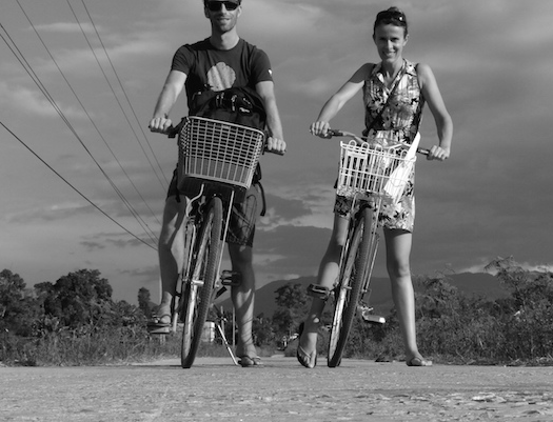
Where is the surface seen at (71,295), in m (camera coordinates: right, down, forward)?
(-14.69, 6.03, 75.41)

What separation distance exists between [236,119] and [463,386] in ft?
7.91

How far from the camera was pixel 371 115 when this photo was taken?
661 centimetres

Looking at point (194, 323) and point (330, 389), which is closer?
point (330, 389)

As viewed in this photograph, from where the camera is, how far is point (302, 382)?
4.66 m

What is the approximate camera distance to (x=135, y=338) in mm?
15511

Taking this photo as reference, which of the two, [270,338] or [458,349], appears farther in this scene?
[270,338]

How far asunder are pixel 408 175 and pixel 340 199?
1.57 feet

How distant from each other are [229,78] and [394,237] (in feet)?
4.77

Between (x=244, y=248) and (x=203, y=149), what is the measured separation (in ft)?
2.67

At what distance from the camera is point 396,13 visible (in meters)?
6.52

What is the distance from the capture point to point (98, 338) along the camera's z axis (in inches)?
486

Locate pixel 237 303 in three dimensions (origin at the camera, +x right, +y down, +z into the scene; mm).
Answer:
(-248, 591, 6715)

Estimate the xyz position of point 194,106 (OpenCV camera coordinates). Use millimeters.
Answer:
(-488, -619, 6249)

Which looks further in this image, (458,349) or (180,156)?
(458,349)

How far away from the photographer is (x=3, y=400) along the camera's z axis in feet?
13.0

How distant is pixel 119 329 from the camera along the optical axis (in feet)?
47.7

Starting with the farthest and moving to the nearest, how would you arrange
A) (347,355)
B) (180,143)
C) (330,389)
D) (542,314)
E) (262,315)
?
1. (262,315)
2. (347,355)
3. (542,314)
4. (180,143)
5. (330,389)

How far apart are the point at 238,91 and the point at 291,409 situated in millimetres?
3198

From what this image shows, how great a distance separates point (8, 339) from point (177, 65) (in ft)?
20.9

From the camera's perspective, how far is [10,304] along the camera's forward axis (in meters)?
68.0

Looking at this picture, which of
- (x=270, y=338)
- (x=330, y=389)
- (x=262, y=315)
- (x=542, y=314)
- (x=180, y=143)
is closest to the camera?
(x=330, y=389)

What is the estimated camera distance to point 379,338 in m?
15.9
